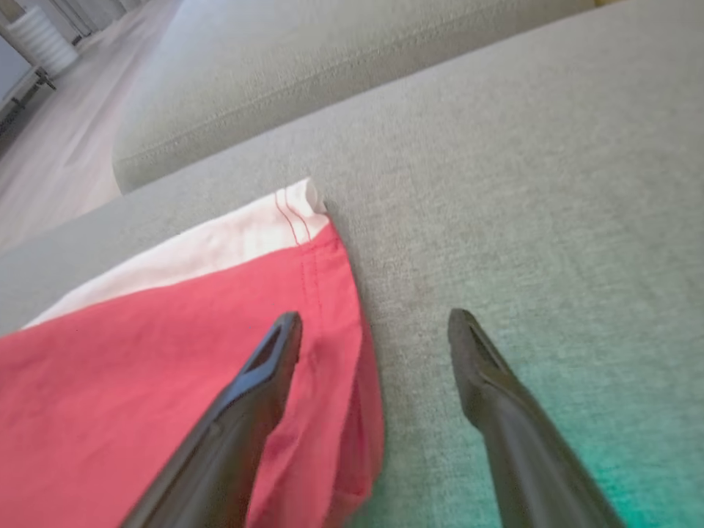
Prompt: What depth would a depth sensor at the camera report for the point at (519, 481), in millimetres? Return JSON.
Response: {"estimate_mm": 59}

Prompt: The point at (480, 177) and the point at (274, 409): which one is nearer to the camera? Return JSON.
Response: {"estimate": "point at (274, 409)"}

Prompt: What's the range from the camera to the point at (573, 33), in millimetres? Return JSON.
Response: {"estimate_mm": 189}

